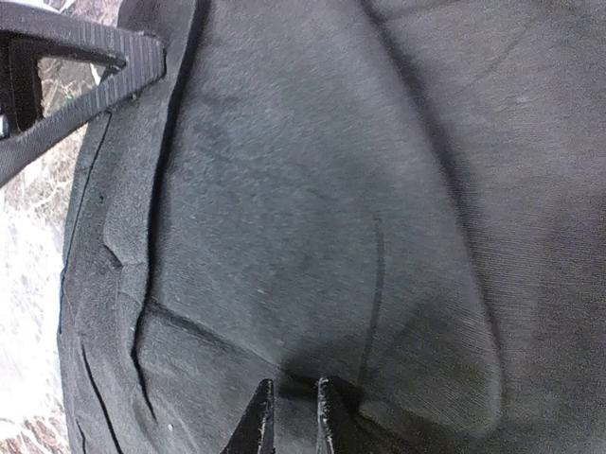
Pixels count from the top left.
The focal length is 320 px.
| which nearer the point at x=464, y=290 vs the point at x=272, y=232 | point at x=464, y=290 |
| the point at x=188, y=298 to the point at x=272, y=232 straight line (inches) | 1.6 |
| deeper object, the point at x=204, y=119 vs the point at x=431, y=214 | point at x=204, y=119 |
